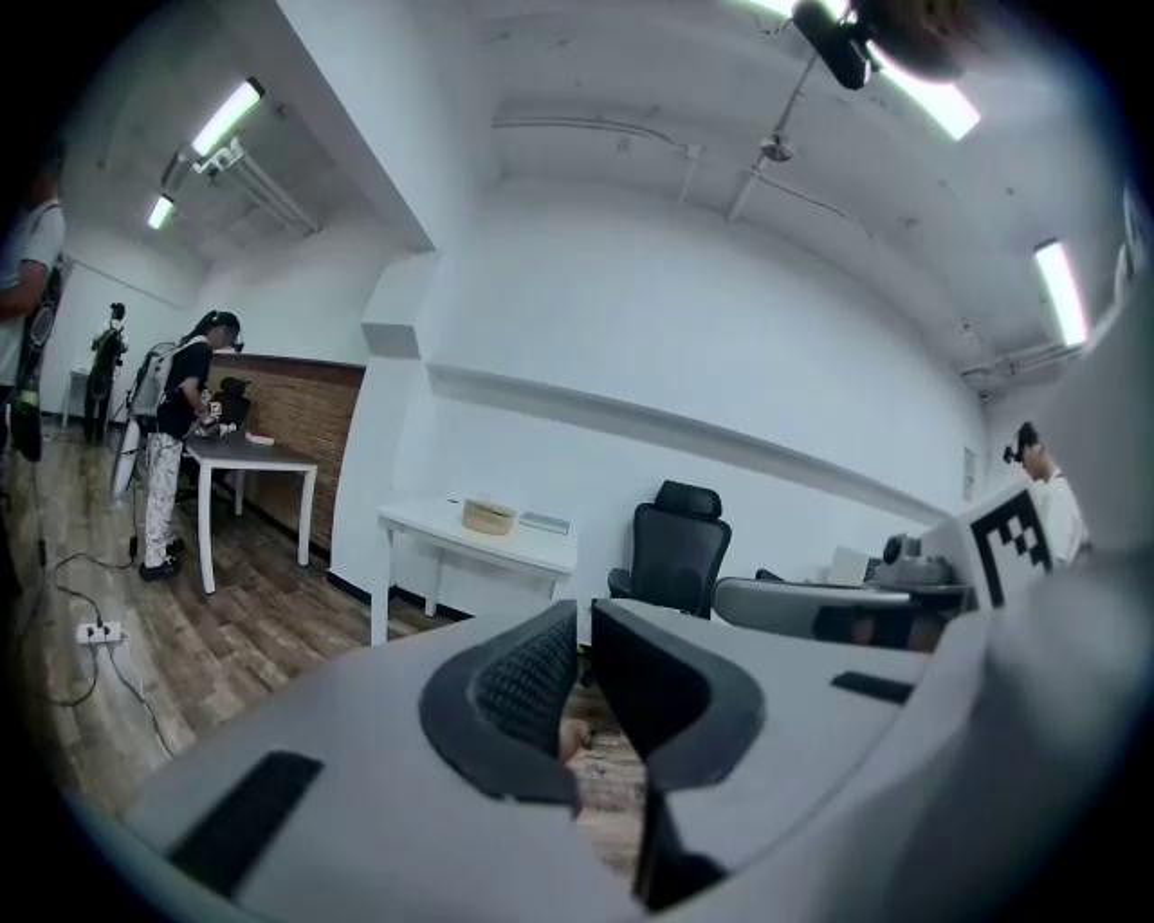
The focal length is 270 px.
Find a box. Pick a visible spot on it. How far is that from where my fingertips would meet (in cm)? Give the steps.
Where the fingertips would meet: pixel (598, 584), depth: about 11.0 cm
Box: pixel (485, 516), depth: about 100.4 cm
Ahead = object depth - fingertip depth = 100.4 - 11.0 = 89.4 cm
Right of the fingertips: about -36.8 cm
Down from the fingertips: about 16.5 cm
Distance = sqrt(ahead^2 + right^2 + down^2) = sqrt(89.4^2 + (-36.8)^2 + 16.5^2) = 98.1 cm
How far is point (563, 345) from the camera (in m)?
1.360
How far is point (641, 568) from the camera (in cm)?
125.3
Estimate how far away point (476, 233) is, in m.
1.428
